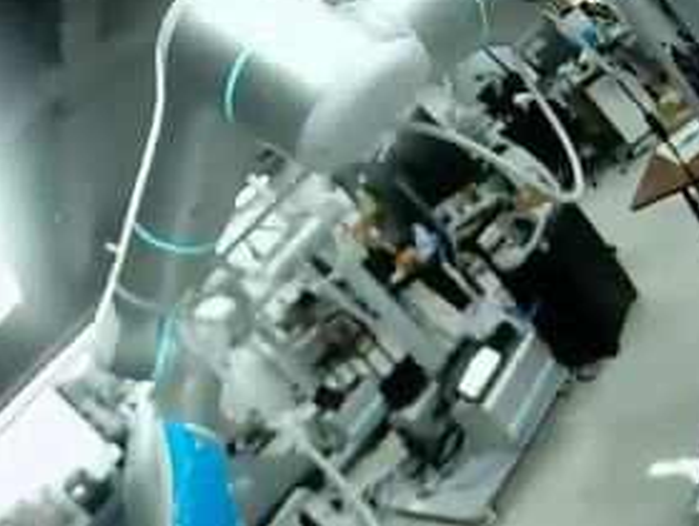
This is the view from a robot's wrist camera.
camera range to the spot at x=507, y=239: 85.3 in.
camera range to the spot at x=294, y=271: 73.2 in.
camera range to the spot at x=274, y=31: 14.2 in.
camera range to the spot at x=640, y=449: 54.8 in.
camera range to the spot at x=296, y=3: 14.9 in.
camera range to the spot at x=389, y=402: 93.9 in.
